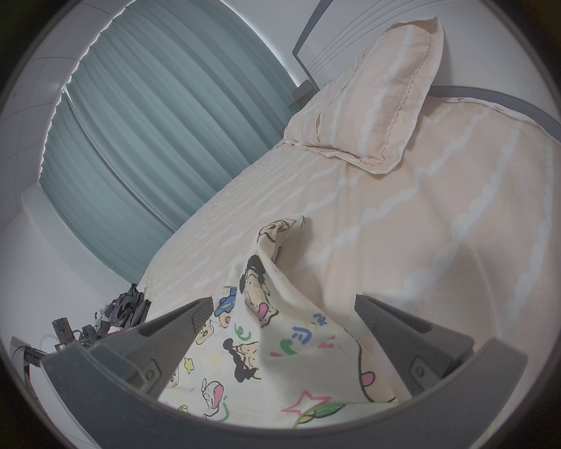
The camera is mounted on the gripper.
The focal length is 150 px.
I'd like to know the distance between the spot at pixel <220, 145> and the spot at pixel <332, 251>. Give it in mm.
1314 mm
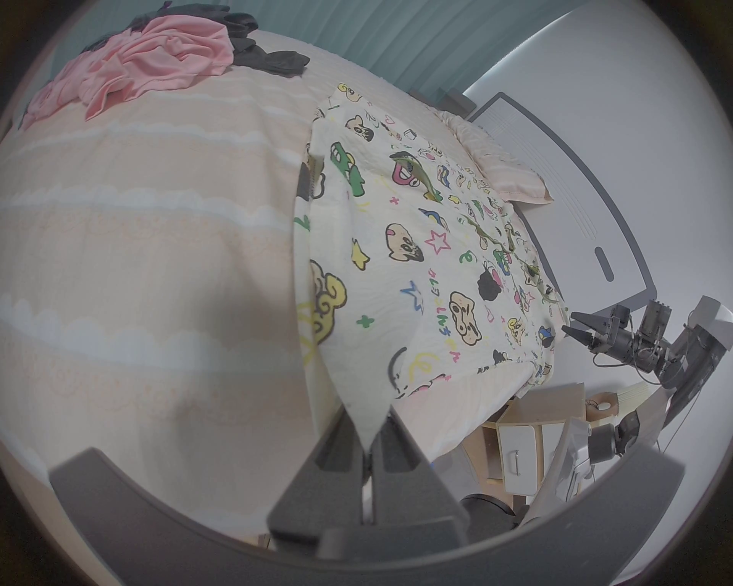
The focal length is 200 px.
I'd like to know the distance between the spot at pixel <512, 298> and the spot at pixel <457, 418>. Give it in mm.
238 mm
